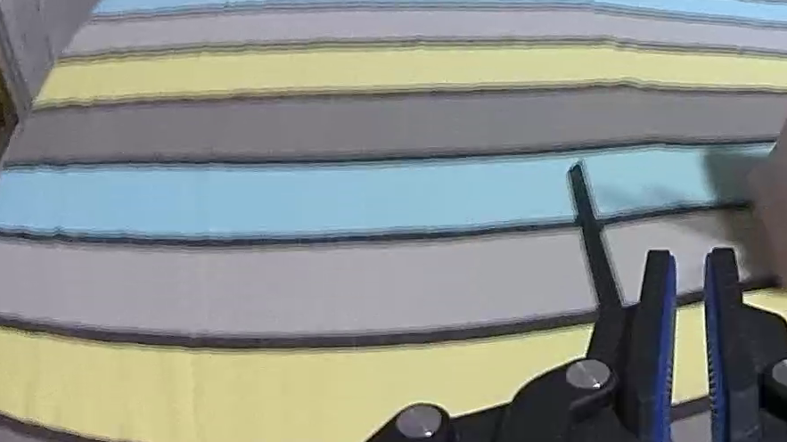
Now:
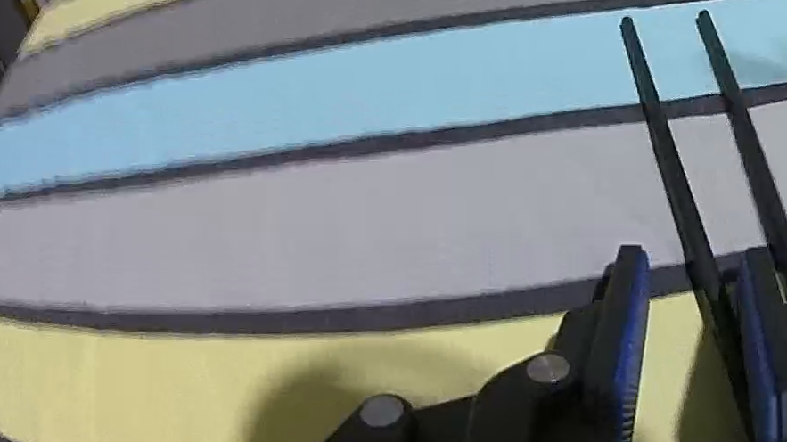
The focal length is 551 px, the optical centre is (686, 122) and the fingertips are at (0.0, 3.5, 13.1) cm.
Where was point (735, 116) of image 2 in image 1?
[588, 234]
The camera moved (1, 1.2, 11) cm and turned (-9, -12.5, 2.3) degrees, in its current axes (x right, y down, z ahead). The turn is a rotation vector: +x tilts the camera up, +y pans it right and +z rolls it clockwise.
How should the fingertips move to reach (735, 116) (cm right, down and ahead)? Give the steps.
Same point in image 1: (588, 234)
Lens distortion: too large to triangulate
Estimated depth ≈ 15.8 cm
Right of the camera = (x - centre x) * depth / focal length = (735 - 686) * 15.8 / 551 = 1.4 cm
Down from the camera = (y - centre y) * depth / focal length = (116 - 122) * 15.8 / 551 = -0.2 cm
From the fingertips = (right, down, depth) - fingertips = (1.4, -0.2, 15.8) - (0.0, 3.5, 13.1) = (1.4, -3.7, 2.7) cm
Would the fingertips close on that exact spot? no
